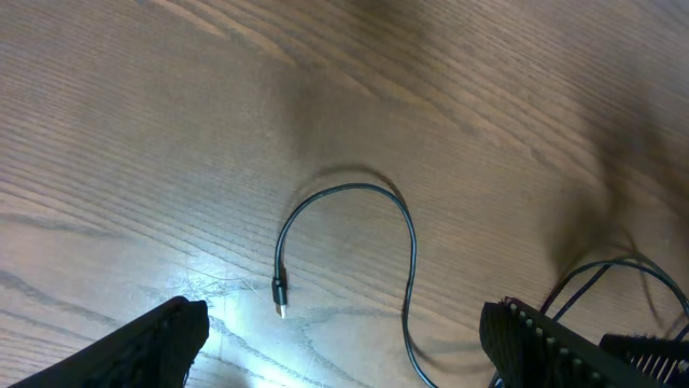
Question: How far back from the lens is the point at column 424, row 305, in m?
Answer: Approximately 0.331 m

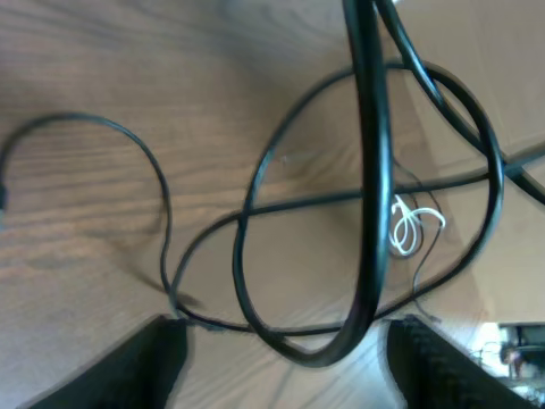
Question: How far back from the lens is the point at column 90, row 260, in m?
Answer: Approximately 0.307 m

